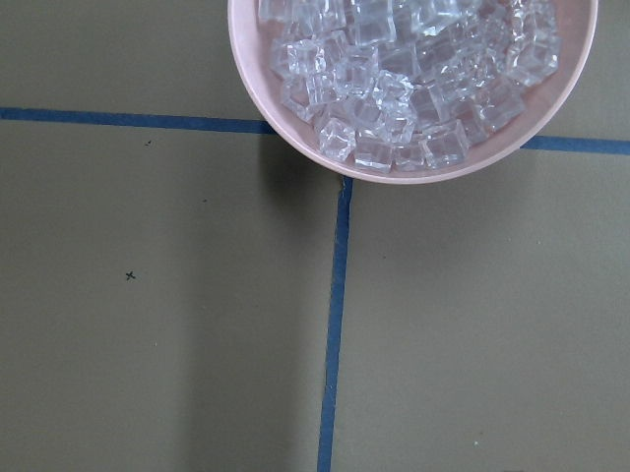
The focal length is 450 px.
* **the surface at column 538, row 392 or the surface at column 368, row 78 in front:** The surface at column 368, row 78.
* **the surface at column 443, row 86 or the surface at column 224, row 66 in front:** The surface at column 443, row 86.
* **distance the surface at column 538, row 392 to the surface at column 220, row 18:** 380mm.
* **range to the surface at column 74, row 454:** 371mm.
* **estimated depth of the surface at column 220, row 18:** 361mm.
